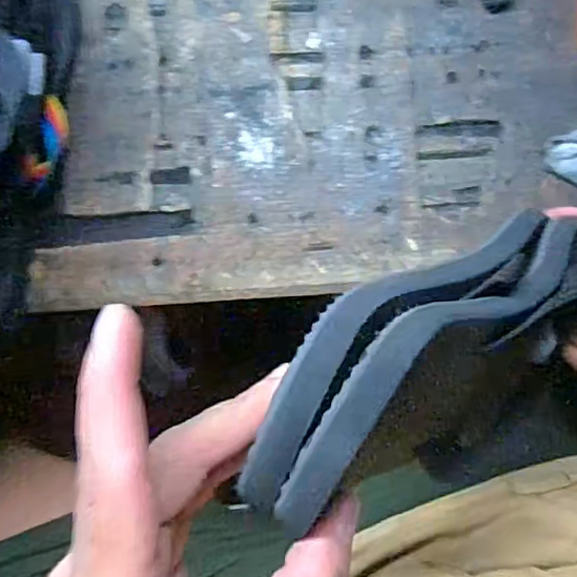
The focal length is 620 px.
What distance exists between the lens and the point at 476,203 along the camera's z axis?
41.9 centimetres

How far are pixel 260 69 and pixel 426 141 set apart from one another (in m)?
0.126

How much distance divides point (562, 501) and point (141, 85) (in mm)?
400

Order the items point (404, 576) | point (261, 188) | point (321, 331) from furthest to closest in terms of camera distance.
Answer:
point (261, 188) > point (404, 576) > point (321, 331)

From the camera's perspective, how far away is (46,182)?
40.4 centimetres

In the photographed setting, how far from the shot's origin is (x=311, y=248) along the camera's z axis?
0.418 metres

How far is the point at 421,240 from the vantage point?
1.363ft

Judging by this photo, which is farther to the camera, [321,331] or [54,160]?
[54,160]

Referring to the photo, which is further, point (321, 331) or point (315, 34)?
point (315, 34)

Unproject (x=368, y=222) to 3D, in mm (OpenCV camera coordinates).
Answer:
(55, -46, 419)

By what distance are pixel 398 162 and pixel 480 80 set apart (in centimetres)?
8.6

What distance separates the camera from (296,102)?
0.427 meters

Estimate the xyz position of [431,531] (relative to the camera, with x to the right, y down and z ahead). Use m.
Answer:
(0.092, 0.153, 0.398)

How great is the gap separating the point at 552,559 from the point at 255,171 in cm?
31.7

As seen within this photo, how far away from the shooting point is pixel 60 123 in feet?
1.356

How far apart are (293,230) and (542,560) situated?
0.265 m

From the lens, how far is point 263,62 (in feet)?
1.422

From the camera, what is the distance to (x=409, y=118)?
0.421m

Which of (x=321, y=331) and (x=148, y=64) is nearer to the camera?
(x=321, y=331)

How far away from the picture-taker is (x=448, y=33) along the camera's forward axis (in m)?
0.424

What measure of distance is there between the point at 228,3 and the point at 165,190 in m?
0.142

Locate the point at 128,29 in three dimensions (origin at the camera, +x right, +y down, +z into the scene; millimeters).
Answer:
(-109, -180, 435)

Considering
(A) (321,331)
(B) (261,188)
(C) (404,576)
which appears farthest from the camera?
(B) (261,188)
